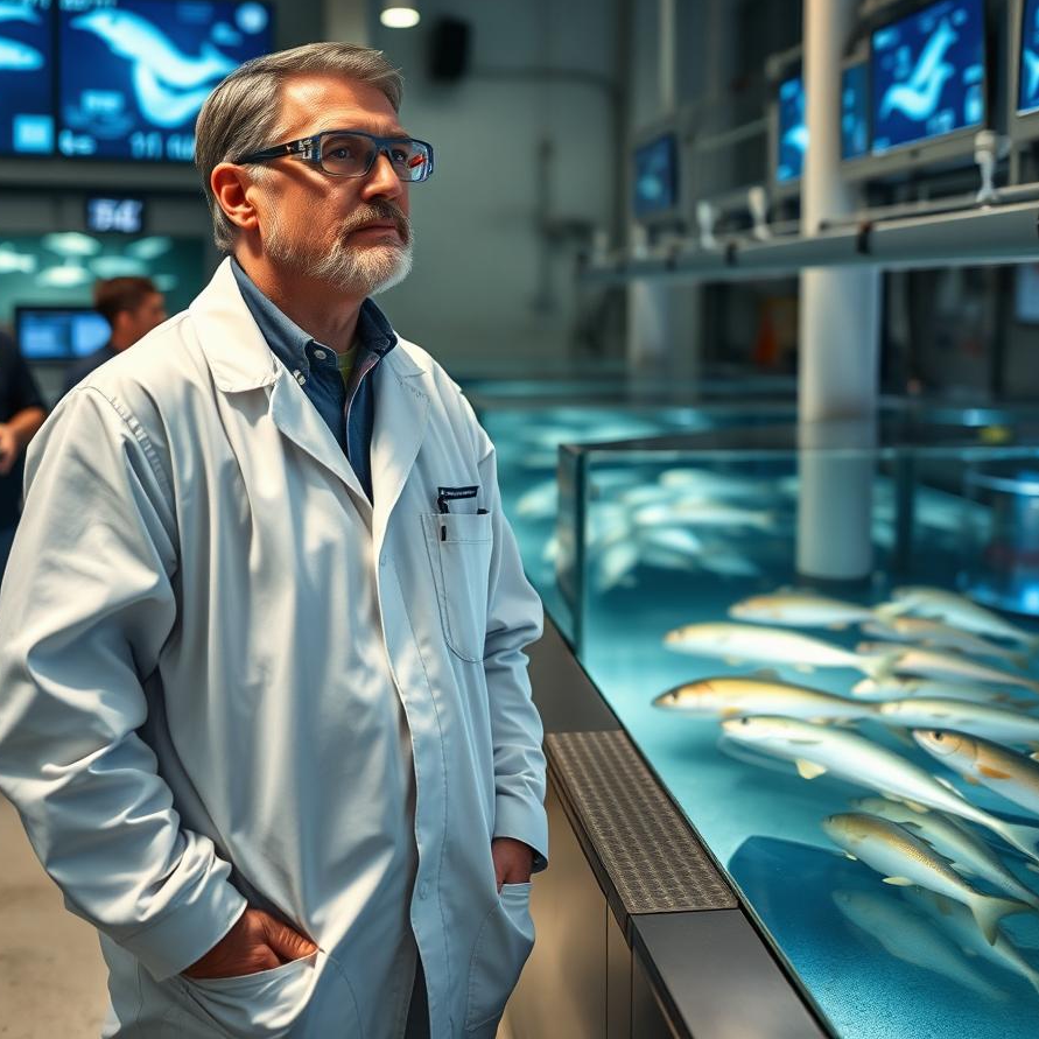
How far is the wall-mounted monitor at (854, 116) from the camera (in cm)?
394.5
